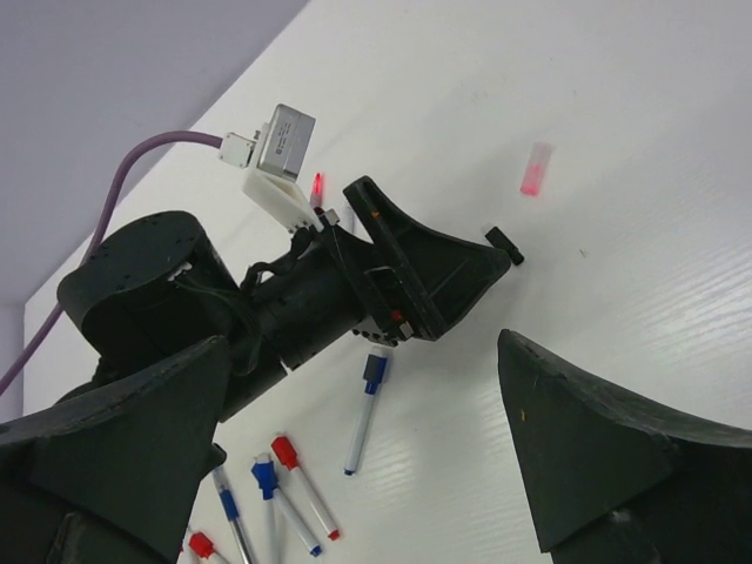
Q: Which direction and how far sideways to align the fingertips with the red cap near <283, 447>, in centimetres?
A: Left: 8.3 centimetres.
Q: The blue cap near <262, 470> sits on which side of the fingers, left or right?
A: Left.
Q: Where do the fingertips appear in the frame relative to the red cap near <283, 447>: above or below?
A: Above.
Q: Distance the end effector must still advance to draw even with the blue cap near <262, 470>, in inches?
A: ~2.5 inches.
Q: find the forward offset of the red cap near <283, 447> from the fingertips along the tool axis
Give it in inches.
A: ~3.2 inches.
